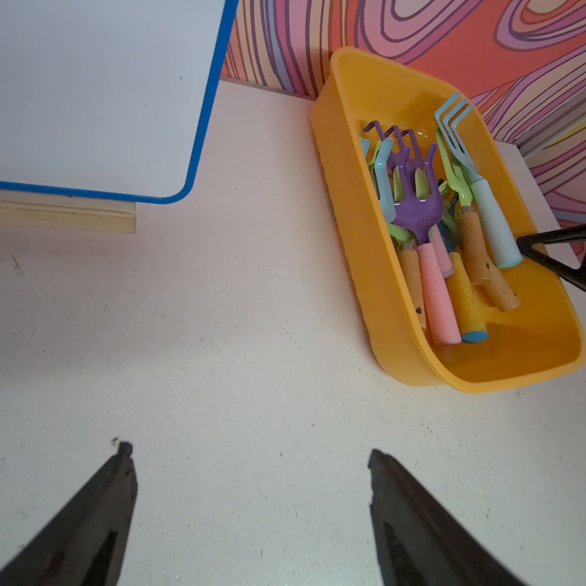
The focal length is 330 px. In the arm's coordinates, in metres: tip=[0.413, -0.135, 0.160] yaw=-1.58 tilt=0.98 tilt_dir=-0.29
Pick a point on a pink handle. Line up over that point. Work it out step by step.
Pink handle: pixel (441, 316)
Where the gripper would land: (165, 465)
Error right in the picture ≈ 0.265 m
Error up in the picture ≈ 0.126 m
Picture right, in the arm's axes = (cos(yaw), sin(yaw)) = (cos(-1.58), sin(-1.58)) = (-0.009, -1.000)
Picture up, in the arm's axes = (-sin(yaw), cos(yaw)) = (1.000, -0.009)
Move = error right × picture right + error up × picture up = 0.265 × (-0.009, -1.000) + 0.126 × (1.000, -0.009) = (0.124, -0.266) m
Goal = tip + move = (0.413, -0.135) + (0.124, -0.266) = (0.537, -0.401) m
Length of the move = √(0.124² + (-0.266)²) = 0.293 m
Lined up to begin with (within 0.02 m)? 0.293 ≥ 0.02, so no
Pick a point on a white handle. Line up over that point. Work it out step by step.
White handle: pixel (496, 228)
Where the gripper would land: (165, 465)
Error right in the picture ≈ 0.357 m
Error up in the picture ≈ 0.232 m
Picture right, in the arm's axes = (cos(yaw), sin(yaw)) = (cos(-1.58), sin(-1.58)) = (-0.009, -1.000)
Picture up, in the arm's axes = (-sin(yaw), cos(yaw)) = (1.000, -0.009)
Move = error right × picture right + error up × picture up = 0.357 × (-0.009, -1.000) + 0.232 × (1.000, -0.009) = (0.229, -0.359) m
Goal = tip + move = (0.413, -0.135) + (0.229, -0.359) = (0.642, -0.494) m
Length of the move = √(0.229² + (-0.359)²) = 0.426 m
Lined up to begin with (within 0.02 m)? 0.426 ≥ 0.02, so no
